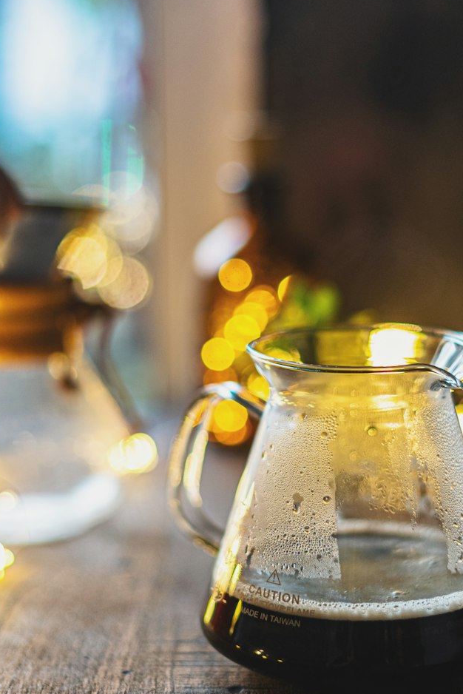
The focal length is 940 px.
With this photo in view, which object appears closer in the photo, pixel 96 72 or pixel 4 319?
pixel 4 319

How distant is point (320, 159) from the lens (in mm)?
1236

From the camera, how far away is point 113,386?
2.70ft

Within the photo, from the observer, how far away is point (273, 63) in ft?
4.06

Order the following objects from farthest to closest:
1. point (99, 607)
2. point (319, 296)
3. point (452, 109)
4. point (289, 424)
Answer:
point (452, 109), point (319, 296), point (99, 607), point (289, 424)

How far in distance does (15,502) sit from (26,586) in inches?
3.7

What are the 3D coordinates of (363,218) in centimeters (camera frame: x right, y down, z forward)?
(17, -17, 123)

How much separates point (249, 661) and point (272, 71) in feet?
2.95

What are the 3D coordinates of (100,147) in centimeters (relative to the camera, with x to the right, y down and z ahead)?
(-20, -31, 146)

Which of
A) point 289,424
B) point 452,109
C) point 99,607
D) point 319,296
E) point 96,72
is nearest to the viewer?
point 289,424

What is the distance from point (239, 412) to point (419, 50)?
1.70ft

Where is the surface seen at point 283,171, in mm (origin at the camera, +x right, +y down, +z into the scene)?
(69, -233, 1242)

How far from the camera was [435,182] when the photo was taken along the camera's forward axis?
120 centimetres

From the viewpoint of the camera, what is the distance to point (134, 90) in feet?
4.69

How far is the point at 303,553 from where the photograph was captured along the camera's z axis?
0.51 meters

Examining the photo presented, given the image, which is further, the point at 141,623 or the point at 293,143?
the point at 293,143

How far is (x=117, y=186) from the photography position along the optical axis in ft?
4.80

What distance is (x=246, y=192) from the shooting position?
3.55 ft

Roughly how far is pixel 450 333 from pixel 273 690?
0.77ft

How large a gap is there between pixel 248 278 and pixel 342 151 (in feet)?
0.88

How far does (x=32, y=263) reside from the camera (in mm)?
773

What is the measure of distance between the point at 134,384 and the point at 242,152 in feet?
1.62

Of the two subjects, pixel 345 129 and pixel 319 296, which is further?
pixel 345 129
